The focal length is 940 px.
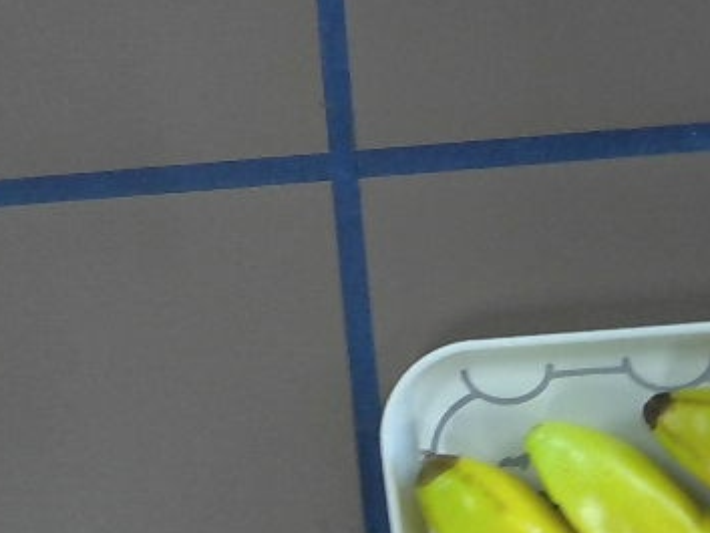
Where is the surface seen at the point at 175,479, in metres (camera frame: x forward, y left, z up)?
(0.346, 0.065, -0.077)

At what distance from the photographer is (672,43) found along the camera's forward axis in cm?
31.0

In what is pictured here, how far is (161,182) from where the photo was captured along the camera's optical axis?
1.119 feet

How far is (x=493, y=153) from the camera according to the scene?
32.2 cm

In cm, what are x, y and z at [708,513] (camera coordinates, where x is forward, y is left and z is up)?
(29.4, -11.1, -7.8)

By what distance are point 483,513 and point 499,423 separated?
0.04 m

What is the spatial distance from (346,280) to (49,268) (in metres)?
0.11

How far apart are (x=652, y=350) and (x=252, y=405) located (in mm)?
141

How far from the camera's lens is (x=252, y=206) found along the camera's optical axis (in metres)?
0.34

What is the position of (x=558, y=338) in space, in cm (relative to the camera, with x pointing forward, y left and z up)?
(31.0, -6.7, -2.4)

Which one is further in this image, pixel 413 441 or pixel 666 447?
pixel 413 441

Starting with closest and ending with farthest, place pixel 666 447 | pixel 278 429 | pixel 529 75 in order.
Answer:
pixel 666 447 → pixel 529 75 → pixel 278 429

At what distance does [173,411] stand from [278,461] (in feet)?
0.14

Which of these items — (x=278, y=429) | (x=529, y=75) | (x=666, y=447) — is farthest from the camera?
(x=278, y=429)

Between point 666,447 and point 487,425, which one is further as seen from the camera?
point 487,425

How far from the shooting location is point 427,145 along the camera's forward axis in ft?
1.07

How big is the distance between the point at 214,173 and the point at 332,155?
0.04 meters

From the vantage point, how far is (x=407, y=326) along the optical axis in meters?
0.33

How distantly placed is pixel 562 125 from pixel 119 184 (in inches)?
6.30

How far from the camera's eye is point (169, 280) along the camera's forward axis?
34.2 cm

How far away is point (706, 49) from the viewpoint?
0.31 m

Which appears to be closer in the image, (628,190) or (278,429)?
(628,190)

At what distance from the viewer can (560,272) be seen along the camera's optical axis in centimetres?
32.1
